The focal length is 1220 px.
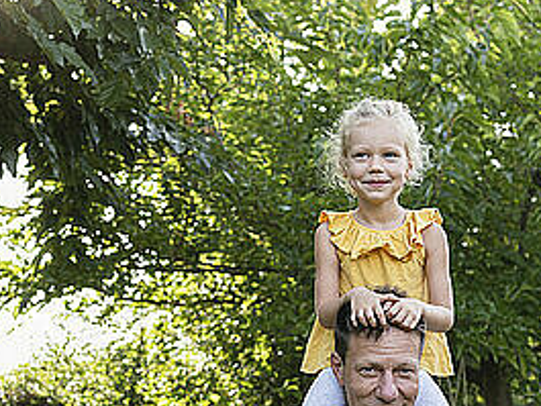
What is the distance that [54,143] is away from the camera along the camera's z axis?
5207 mm

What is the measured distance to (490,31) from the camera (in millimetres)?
7072

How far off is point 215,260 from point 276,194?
1.93 metres

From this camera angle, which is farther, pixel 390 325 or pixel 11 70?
pixel 11 70

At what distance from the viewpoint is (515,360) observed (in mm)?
7967

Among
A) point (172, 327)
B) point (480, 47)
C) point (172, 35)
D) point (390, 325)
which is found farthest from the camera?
point (172, 327)

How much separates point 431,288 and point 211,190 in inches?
175

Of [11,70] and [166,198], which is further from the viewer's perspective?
[166,198]

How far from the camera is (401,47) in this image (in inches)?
281

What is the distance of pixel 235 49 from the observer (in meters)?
7.63

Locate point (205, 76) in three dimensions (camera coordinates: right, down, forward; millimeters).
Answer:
(-417, -802, 7830)

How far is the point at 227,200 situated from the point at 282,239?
45 cm

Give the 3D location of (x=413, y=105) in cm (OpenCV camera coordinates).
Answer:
(83, -57, 728)

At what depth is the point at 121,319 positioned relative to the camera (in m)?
11.3

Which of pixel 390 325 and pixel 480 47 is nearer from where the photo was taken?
pixel 390 325

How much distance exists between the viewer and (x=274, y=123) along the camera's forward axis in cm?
798

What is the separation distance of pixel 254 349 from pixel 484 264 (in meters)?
2.58

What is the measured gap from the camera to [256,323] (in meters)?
8.58

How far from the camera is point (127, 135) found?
18.1 feet

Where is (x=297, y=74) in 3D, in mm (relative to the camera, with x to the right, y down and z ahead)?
(169, -830, 8016)

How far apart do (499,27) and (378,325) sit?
4909mm

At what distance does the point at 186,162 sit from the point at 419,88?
68.0 inches

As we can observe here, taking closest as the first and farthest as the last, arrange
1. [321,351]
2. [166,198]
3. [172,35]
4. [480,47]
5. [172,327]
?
[321,351] → [172,35] → [480,47] → [166,198] → [172,327]
